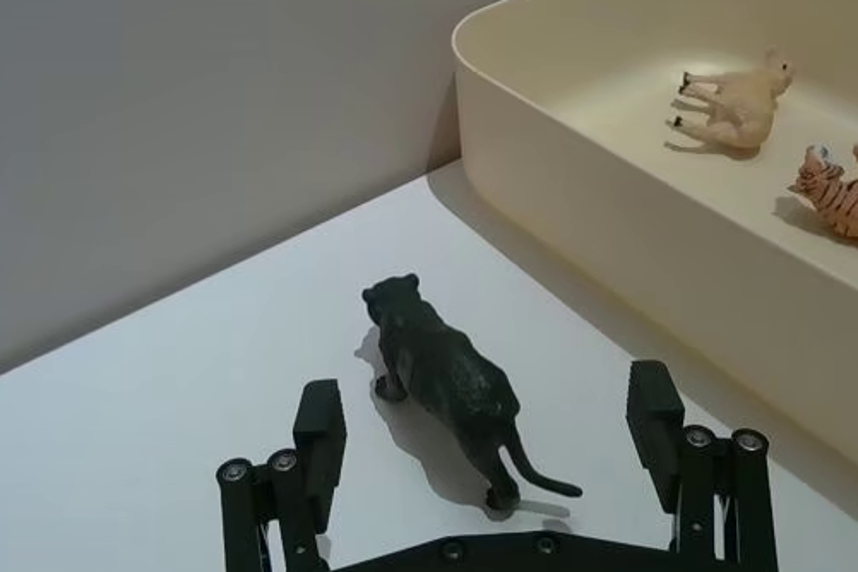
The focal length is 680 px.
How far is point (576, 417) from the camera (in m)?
0.258
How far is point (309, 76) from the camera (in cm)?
28.3
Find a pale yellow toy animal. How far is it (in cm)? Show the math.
Position in the image: (742, 107)
Edges: (683, 76), (776, 107)
Size in the image = sqrt((776 - 683)^2 + (107 - 76)^2) = 98 px
Actual size: about 5.3 cm
Distance from the camera = focal length * actual size / size in the image = 680 * 5.3 / 98 = 36.8 cm
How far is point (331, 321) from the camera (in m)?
0.291
